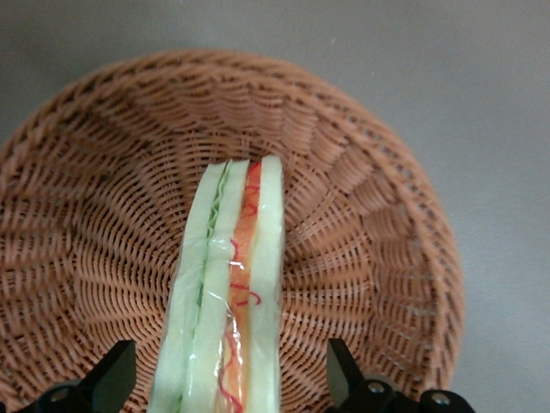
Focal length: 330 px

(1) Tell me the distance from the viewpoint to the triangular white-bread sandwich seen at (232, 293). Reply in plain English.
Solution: In camera coordinates, the triangular white-bread sandwich seen at (232, 293) has a depth of 158 mm.
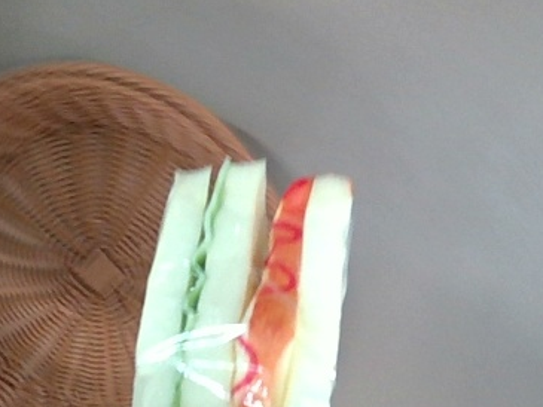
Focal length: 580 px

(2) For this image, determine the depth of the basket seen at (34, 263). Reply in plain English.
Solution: From the lens, the basket seen at (34, 263) is about 431 mm away.
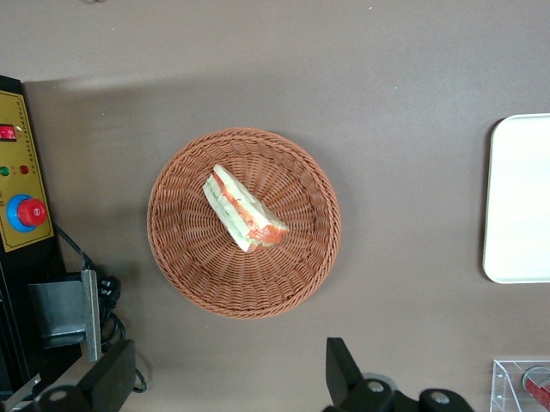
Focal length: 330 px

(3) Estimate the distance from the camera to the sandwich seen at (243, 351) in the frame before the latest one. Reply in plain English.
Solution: The distance between the lens and the sandwich seen at (243, 351) in the frame before the latest one is 116 mm.
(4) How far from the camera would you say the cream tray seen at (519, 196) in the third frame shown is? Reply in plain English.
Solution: From the lens, the cream tray seen at (519, 196) in the third frame shown is about 516 mm away.
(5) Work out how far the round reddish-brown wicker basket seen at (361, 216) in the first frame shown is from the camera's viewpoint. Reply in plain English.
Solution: The range from the camera to the round reddish-brown wicker basket seen at (361, 216) in the first frame shown is 216 mm.
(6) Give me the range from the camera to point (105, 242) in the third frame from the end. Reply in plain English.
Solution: In camera coordinates, point (105, 242) in the third frame from the end has a depth of 231 mm.
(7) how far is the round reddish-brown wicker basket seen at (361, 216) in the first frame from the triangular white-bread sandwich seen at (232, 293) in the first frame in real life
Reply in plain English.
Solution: The distance of the triangular white-bread sandwich seen at (232, 293) in the first frame from the round reddish-brown wicker basket seen at (361, 216) in the first frame is about 102 mm.
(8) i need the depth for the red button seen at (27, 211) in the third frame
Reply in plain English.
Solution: From where the picture was taken, the red button seen at (27, 211) in the third frame is about 500 mm away.
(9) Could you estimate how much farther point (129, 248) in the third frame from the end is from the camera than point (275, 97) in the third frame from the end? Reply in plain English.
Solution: The distance from the camera to point (129, 248) in the third frame from the end exceeds that to point (275, 97) in the third frame from the end by 49 mm.
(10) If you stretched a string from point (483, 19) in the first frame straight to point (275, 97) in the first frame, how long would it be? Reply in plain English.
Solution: Point (483, 19) in the first frame and point (275, 97) in the first frame sit about 147 mm from each other.
